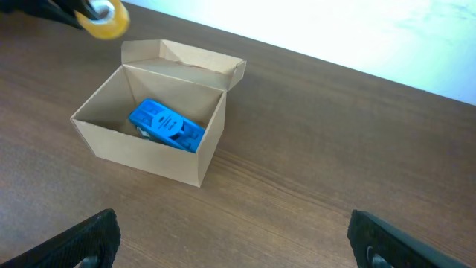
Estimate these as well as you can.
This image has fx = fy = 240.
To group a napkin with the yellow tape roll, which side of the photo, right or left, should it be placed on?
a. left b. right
a

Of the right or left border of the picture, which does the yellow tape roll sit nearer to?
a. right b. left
b

